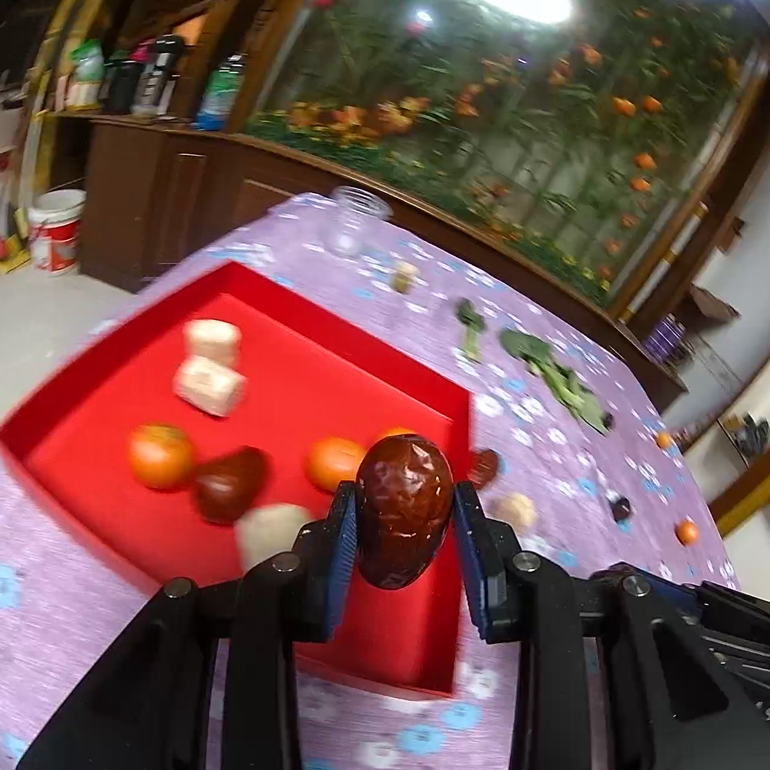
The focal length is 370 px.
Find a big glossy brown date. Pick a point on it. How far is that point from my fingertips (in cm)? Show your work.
Where the fingertips would meet: at (405, 491), depth ≈ 13.1 cm
Big glossy brown date: at (402, 485), depth ≈ 10.5 cm
Forward = object depth − fingertip depth = 10.5 − 13.1 = -2.6 cm
Right of the fingertips ≈ -0.1 cm
Down from the fingertips ≈ -0.9 cm
Distance = √(forward² + right² + down²) = √((-2.6)² + (-0.1)² + (-0.9)²) = 2.8 cm
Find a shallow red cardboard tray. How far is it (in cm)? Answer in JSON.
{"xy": [319, 377], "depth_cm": 27.3}
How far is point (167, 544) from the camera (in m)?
0.135
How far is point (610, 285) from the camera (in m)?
1.441
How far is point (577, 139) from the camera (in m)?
1.081
